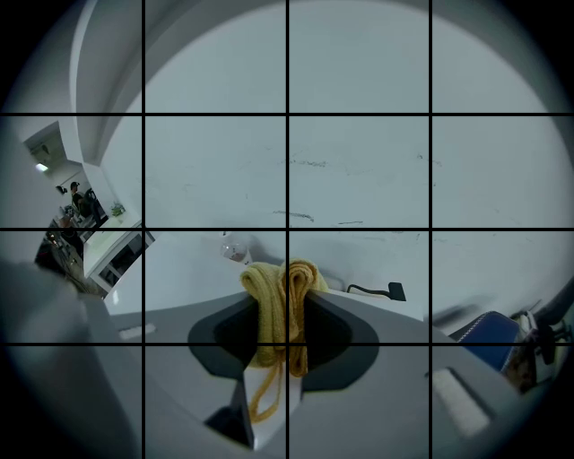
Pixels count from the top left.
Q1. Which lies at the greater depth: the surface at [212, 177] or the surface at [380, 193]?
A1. The surface at [212, 177], it's more distant.

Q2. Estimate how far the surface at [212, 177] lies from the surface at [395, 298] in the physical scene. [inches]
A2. Somewhere around 14.8 inches.

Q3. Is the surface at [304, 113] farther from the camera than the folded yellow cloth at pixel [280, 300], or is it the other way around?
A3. Probably the surface at [304, 113].

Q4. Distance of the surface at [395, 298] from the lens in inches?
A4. I'd say 4.7 inches.

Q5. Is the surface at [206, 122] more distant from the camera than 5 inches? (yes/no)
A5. Yes.

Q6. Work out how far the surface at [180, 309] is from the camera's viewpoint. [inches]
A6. Maybe 2.1 inches.

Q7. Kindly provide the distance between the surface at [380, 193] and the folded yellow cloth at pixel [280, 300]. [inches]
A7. The distance is about 7.9 inches.

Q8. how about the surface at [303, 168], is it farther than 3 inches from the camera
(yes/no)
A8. Yes.

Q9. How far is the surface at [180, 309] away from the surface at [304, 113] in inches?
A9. ~9.1 inches

